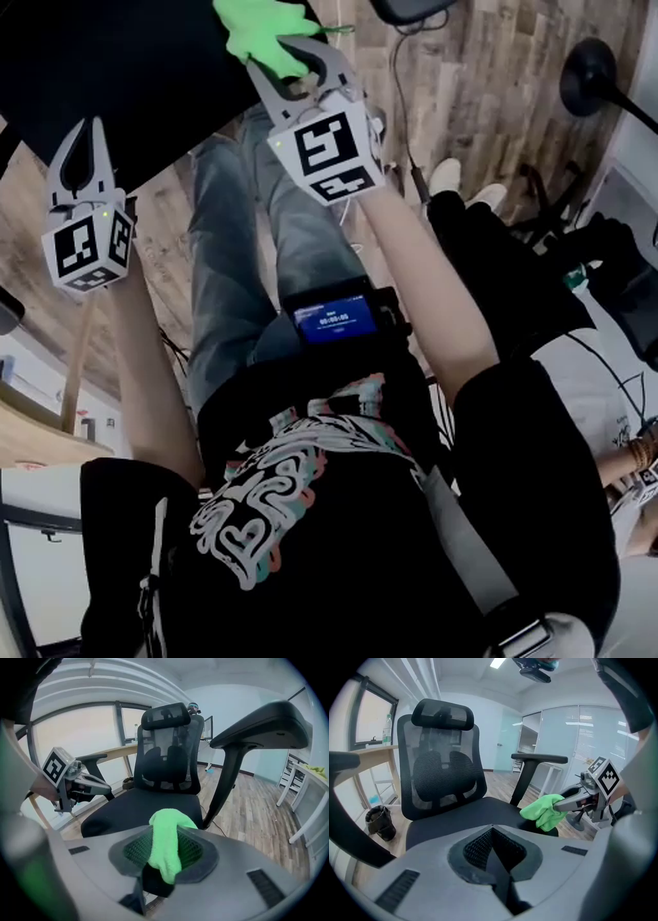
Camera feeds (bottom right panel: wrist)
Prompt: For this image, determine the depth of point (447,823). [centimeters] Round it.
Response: 27

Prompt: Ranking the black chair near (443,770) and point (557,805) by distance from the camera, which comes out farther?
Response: black chair near (443,770)

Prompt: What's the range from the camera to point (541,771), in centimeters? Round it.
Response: 207

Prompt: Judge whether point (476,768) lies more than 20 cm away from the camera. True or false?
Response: true

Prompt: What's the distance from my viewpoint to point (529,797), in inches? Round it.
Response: 66

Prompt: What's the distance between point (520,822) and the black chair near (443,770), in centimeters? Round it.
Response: 41

